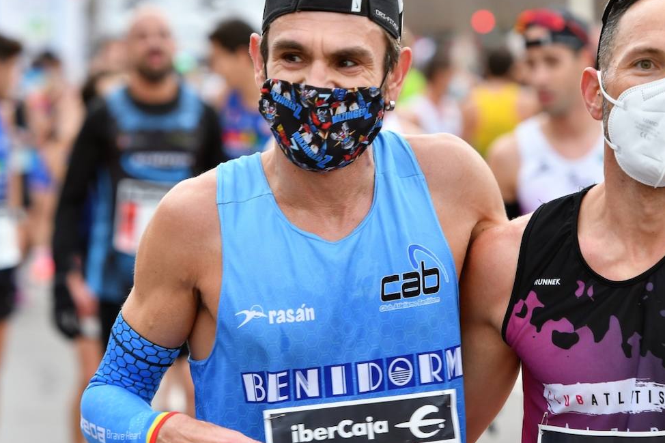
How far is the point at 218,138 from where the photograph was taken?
6156 mm

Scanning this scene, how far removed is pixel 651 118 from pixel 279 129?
777mm

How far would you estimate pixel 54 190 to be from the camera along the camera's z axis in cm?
1221

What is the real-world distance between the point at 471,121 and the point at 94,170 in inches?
192

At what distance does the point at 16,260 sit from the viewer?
6862 mm

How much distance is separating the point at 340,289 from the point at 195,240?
1.09 ft

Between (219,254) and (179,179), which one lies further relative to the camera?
(179,179)

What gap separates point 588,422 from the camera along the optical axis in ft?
8.52

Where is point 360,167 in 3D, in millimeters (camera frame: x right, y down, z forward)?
(63, -122, 2807)

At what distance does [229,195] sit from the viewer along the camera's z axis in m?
2.78

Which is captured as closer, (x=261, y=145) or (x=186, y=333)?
(x=186, y=333)

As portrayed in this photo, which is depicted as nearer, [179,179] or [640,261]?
[640,261]

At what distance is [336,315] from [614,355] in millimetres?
588

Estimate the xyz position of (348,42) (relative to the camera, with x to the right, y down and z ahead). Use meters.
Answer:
(0.03, -0.38, 2.63)

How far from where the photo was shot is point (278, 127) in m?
2.66

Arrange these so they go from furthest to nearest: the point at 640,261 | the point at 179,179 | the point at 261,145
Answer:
the point at 261,145
the point at 179,179
the point at 640,261

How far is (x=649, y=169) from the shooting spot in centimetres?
250

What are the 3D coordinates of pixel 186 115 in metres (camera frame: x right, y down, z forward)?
(-0.71, -0.51, 6.04)

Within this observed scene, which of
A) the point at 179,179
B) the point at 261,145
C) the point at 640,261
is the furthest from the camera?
the point at 261,145

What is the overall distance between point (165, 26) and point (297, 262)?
359cm

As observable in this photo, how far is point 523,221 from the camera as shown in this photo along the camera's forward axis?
2.82 m

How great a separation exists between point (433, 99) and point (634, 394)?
8997 mm

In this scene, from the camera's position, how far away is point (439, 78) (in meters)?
11.4
